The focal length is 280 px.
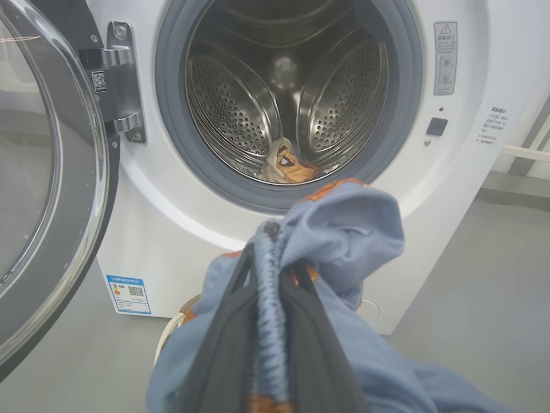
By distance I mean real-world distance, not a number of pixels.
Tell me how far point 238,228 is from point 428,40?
351mm

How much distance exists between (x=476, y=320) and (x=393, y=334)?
9.37 inches

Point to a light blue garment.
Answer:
(346, 229)

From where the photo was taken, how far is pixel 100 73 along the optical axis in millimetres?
275

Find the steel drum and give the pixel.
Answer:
(249, 109)

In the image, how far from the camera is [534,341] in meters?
0.637

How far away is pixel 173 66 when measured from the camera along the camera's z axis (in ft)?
1.038

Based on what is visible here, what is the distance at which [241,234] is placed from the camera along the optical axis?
1.492 feet

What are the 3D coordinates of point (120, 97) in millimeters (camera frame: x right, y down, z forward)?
(-174, -122, 310)

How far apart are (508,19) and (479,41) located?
0.104ft

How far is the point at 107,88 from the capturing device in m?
0.287

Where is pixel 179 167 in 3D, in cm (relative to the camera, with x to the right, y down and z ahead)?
(-13.4, -5.3, 39.0)

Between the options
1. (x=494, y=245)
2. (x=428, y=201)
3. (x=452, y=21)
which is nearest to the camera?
(x=452, y=21)

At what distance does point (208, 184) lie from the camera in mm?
407

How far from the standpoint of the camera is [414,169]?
392 mm

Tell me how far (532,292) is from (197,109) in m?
0.996

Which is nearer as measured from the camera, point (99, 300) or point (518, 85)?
point (518, 85)

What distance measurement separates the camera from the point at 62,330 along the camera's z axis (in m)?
0.527

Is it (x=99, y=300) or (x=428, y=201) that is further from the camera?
(x=99, y=300)
